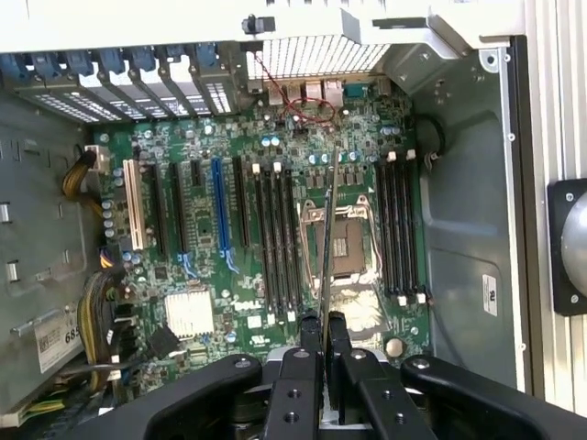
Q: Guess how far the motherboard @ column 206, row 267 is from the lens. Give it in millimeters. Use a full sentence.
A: Seen from the camera, the motherboard @ column 206, row 267 lies at a depth of 366 millimeters.
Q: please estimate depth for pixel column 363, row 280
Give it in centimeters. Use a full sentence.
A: Looking through the camera, pixel column 363, row 280 is about 38 centimeters away.
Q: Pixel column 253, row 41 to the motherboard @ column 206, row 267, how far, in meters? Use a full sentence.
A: The distance of pixel column 253, row 41 from the motherboard @ column 206, row 267 is about 0.22 meters.
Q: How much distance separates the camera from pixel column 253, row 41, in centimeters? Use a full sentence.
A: The z-distance from the camera to pixel column 253, row 41 is 22 centimeters.
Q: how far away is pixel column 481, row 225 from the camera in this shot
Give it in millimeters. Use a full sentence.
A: The distance from the camera to pixel column 481, row 225 is 279 millimeters.
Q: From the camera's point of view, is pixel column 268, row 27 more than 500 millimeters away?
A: No.
